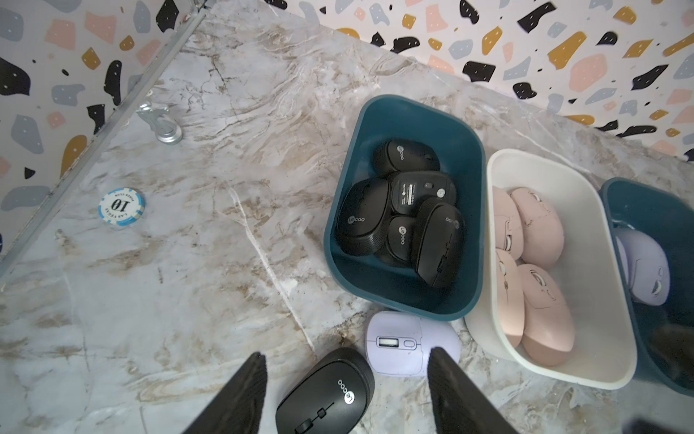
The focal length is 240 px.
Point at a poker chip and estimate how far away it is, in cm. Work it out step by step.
Location: (121, 207)
Edge pixels: (101, 199), (142, 213)
Size in the image = sqrt((142 - 101)^2 + (213 - 199)^2) = 43 px
True size ≈ 4.5 cm
Distance = focal length * true size / size in the image = 240 * 4.5 / 43 = 25.1 cm
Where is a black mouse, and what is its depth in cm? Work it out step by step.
Location: (401, 154)
Edge pixels: (372, 158), (435, 152)
Size in the image = sqrt((435 - 372)^2 + (158 - 152)^2) = 63 px
True size ≈ 9.2 cm
Distance = focal length * true size / size in the image = 240 * 9.2 / 63 = 35.0 cm
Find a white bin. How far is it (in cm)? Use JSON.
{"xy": [601, 362], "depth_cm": 26.0}
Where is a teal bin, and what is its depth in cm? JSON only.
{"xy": [391, 116], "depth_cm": 32.7}
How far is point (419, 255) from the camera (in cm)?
25.6
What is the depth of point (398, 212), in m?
0.303
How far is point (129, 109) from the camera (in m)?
0.319
